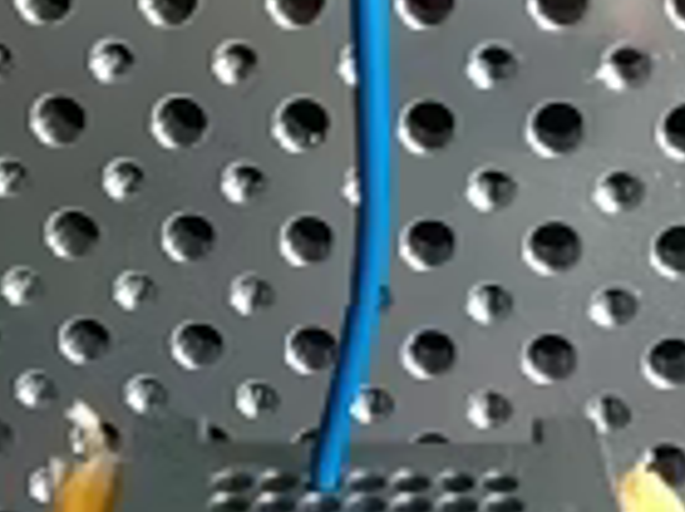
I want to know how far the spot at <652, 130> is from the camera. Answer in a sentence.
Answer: That's 230 mm.
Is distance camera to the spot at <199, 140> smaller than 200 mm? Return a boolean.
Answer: false
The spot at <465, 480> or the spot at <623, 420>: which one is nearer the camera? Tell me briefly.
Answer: Looks like the spot at <465, 480>.
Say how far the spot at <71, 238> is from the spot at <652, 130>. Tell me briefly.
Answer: Best guess: 99 mm.
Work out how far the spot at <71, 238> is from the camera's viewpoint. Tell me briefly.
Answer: 255 mm or so.
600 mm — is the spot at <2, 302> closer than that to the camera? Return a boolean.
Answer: true
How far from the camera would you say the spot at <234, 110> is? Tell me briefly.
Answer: Depth: 238 mm.
